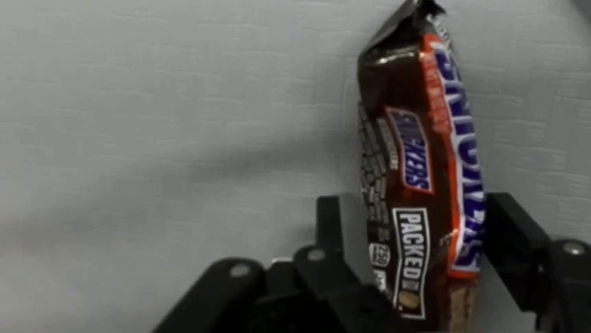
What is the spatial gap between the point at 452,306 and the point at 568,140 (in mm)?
65

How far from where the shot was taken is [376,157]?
153 mm

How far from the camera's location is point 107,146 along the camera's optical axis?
0.622ft

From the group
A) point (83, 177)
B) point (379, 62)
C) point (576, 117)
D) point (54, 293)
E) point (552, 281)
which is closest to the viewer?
point (552, 281)

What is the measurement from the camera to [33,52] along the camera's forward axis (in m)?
0.18

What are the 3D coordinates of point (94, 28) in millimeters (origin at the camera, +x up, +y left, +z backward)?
(47, 68, -175)

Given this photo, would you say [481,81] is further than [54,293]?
No

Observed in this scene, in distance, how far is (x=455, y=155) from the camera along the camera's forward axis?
140 millimetres

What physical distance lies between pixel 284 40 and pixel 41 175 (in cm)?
11.1

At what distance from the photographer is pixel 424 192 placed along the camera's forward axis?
0.15 m

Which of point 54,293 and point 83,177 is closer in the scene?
point 83,177

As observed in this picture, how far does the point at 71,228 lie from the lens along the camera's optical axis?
8.09 inches

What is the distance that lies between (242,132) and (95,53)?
5.8 cm

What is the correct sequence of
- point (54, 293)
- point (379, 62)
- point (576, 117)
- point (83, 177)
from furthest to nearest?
point (54, 293) > point (83, 177) > point (576, 117) > point (379, 62)

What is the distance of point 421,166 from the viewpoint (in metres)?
0.15

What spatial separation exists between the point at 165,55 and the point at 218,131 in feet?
0.10

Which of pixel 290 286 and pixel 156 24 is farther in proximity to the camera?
pixel 156 24

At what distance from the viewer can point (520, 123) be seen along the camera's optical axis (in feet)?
0.51

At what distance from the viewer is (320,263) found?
11.9cm

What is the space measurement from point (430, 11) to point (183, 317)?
0.334 ft

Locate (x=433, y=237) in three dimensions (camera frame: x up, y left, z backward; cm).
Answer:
(-2.2, -4.3, -15.4)

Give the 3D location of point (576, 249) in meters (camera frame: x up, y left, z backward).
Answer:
(-0.020, -0.067, -0.115)

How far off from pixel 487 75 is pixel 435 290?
0.07 metres
